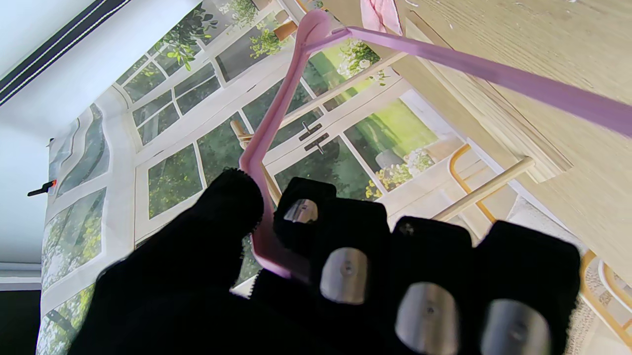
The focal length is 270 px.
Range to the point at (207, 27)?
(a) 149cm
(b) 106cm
(b) 106cm
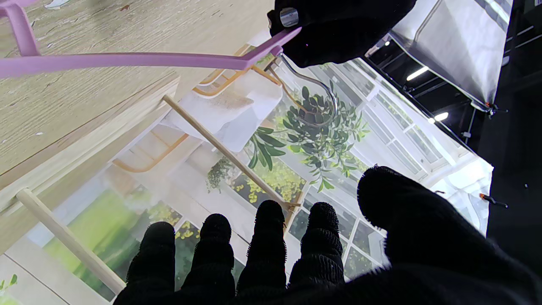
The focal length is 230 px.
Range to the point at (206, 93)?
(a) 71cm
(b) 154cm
(a) 71cm
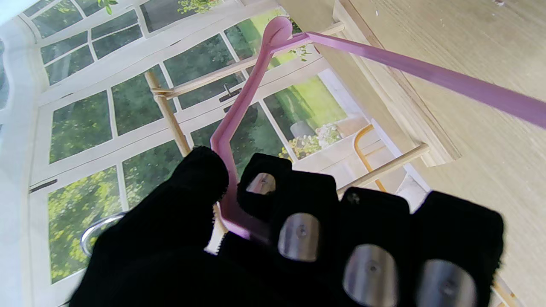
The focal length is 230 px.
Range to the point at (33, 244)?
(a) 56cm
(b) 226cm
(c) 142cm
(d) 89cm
(a) 56cm
